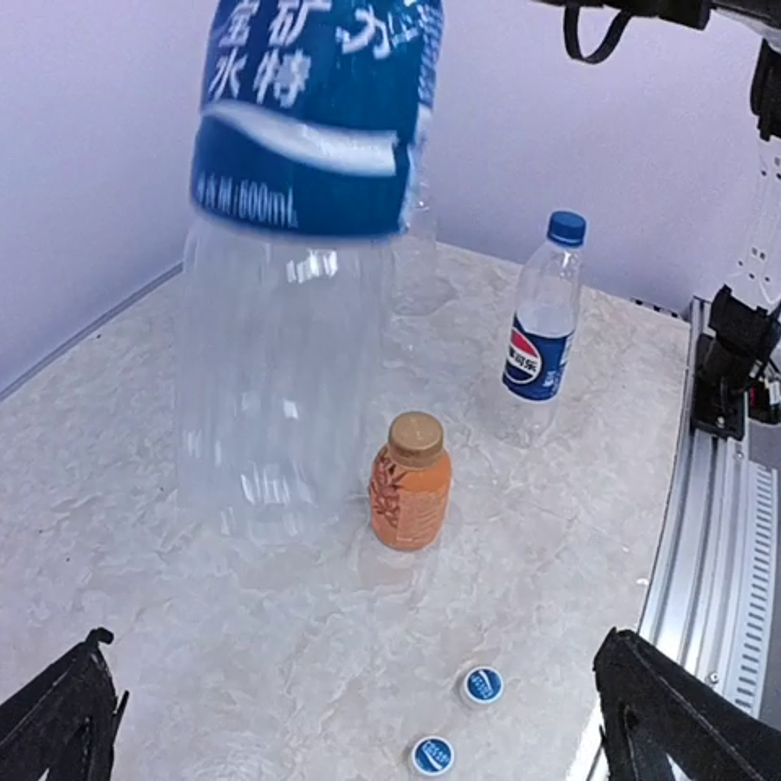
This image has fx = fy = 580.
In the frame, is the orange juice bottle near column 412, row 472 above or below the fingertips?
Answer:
above
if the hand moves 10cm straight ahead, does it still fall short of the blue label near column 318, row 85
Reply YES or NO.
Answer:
NO
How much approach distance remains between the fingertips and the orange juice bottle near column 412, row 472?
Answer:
approximately 28cm
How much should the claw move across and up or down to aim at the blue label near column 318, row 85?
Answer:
left by 1cm, up by 10cm
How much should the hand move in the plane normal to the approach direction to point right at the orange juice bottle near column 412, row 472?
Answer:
right by 5cm, down by 15cm
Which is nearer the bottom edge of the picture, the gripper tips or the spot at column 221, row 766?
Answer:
the spot at column 221, row 766
